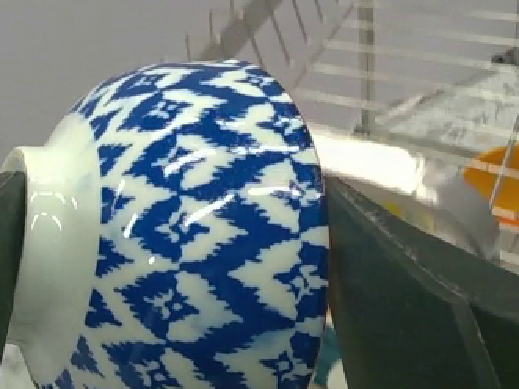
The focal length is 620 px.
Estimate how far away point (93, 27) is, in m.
0.607
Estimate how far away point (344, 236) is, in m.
0.123
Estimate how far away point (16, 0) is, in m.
0.563
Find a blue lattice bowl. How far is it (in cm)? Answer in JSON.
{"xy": [173, 303], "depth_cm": 11.6}
